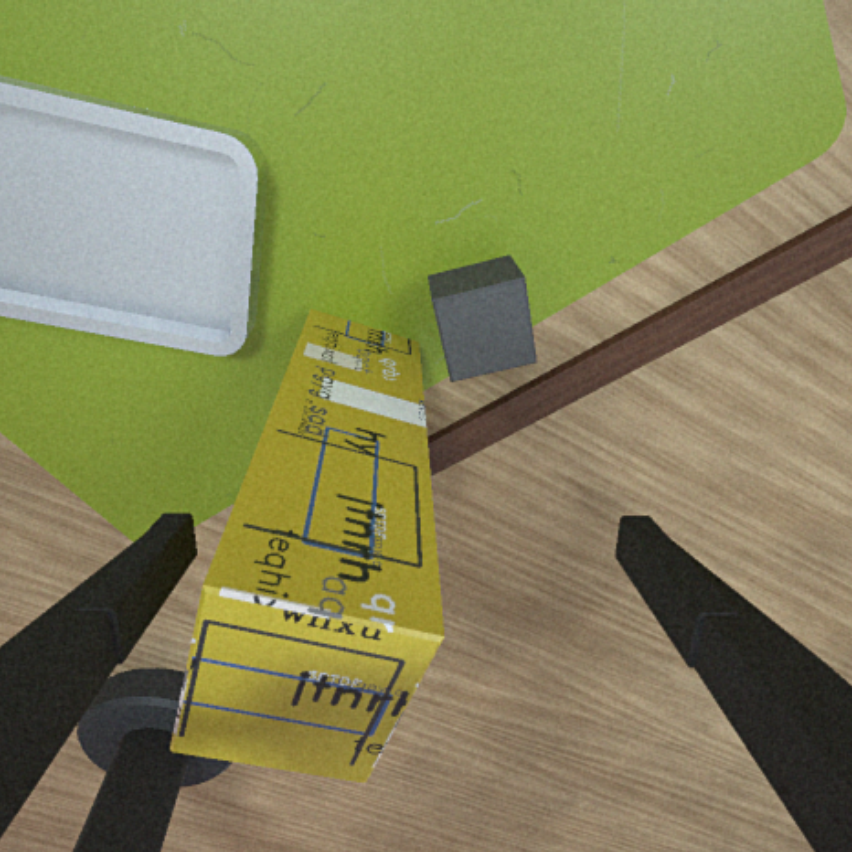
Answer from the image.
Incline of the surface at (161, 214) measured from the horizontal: 0 degrees
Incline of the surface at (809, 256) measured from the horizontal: 0 degrees
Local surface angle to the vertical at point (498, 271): 0 degrees
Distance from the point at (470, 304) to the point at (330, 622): 11.9 centimeters
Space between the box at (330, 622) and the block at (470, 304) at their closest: 0.9 centimeters
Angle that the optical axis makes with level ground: 60 degrees
